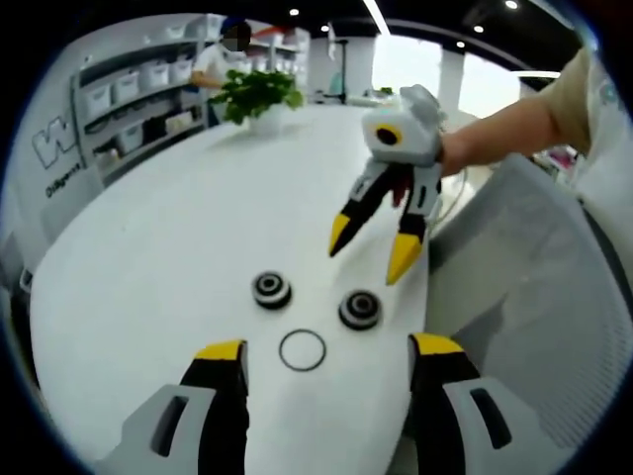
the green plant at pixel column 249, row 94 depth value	580 mm
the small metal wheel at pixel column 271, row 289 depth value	208 mm
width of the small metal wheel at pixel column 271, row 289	41 mm
